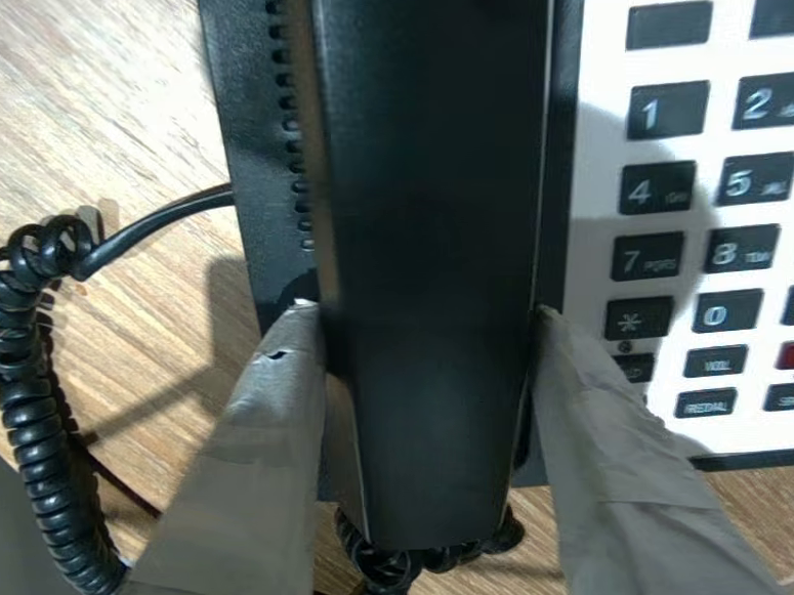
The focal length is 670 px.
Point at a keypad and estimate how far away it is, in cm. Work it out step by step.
Position in the image: (757, 173)
Endpoints: (720, 182), (793, 175)
Apparent span = √((793 - 720)² + (182 - 175)²) = 73 px
Actual span ≈ 1.5 cm
Distance = focal length · actual span / apparent span = 670 · 1.5 / 73 = 13.8 cm
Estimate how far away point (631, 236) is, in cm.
14.4
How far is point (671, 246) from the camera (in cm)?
14.5
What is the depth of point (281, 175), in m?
0.142
